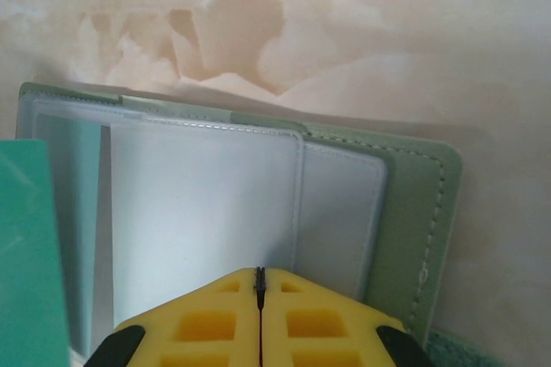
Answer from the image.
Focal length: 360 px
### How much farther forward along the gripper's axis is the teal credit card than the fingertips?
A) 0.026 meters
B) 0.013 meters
A

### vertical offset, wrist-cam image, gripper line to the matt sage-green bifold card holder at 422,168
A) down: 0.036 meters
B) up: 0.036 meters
B

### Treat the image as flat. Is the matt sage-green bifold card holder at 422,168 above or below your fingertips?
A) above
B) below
A

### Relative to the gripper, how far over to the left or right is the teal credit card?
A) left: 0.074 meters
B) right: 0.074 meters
A

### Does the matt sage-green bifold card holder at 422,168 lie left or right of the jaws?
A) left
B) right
B

